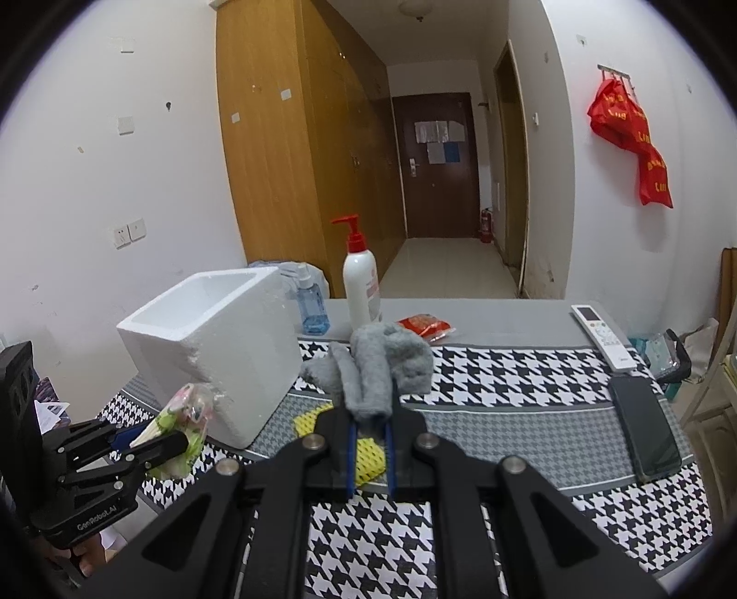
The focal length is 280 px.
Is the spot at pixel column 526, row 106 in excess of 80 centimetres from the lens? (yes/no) Yes.
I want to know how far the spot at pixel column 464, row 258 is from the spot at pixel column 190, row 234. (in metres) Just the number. 2.643
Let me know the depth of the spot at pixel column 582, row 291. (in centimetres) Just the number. 110.3
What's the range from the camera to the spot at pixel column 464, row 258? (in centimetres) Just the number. 295.2
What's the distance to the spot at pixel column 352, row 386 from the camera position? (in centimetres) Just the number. 10.4
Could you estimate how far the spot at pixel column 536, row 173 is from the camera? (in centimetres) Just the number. 139.5
